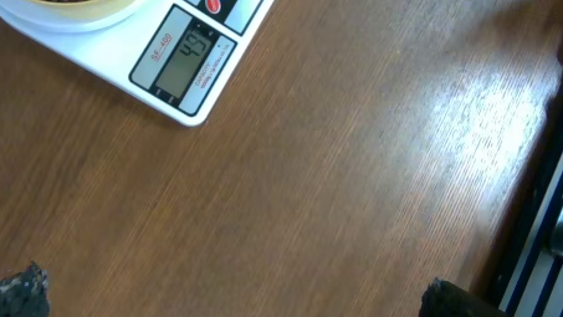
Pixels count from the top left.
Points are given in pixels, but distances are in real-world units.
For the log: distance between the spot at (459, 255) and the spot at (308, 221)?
The distance is about 12.5 cm.
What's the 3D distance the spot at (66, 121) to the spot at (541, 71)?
Somewhere around 39.8 cm.
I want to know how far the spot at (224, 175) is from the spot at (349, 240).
10.9 cm or so.
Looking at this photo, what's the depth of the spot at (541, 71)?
About 37.2 cm from the camera.
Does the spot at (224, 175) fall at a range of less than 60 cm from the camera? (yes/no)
yes
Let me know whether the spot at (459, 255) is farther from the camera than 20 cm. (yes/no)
yes
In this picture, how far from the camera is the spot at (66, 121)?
Roughly 28.8 cm.
